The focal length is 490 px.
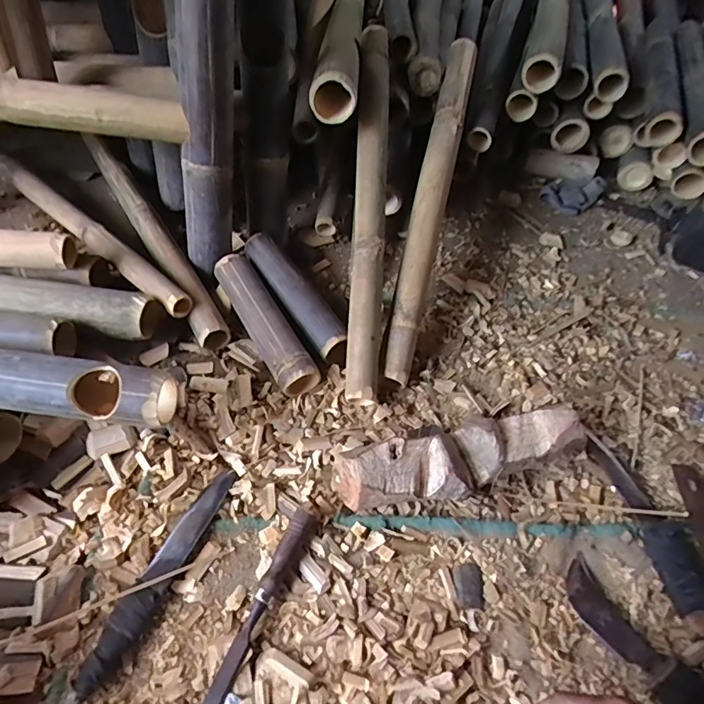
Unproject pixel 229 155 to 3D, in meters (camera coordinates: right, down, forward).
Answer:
(-0.177, -0.283, 0.698)

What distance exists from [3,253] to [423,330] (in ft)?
2.055

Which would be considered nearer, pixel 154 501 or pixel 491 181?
pixel 154 501

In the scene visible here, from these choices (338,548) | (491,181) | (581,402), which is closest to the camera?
(338,548)

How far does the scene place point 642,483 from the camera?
670mm

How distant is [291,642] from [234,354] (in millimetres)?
387

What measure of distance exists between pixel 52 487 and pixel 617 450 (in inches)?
29.55

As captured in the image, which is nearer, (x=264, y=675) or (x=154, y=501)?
(x=264, y=675)

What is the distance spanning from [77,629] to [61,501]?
0.150 metres

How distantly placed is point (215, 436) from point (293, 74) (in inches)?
27.49

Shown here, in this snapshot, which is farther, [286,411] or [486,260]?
[486,260]

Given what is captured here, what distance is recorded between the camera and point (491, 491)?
64.2 cm

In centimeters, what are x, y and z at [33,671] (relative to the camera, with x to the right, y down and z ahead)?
(-32.0, 32.1, 48.8)

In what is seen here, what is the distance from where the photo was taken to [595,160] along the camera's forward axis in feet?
3.509

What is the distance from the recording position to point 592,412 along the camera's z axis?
0.725m

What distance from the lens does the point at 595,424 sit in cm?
71.4

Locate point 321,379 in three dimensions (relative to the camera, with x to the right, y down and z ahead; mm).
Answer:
(-44, 39, 699)

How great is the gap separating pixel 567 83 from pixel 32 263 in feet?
3.281

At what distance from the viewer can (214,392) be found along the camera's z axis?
691mm

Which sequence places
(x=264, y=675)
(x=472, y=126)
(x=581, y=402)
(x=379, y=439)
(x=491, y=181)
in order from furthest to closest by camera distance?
(x=491, y=181)
(x=472, y=126)
(x=581, y=402)
(x=379, y=439)
(x=264, y=675)

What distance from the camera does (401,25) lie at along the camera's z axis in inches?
33.45

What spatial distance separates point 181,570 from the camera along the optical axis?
547 millimetres

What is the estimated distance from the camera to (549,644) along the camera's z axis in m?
0.535
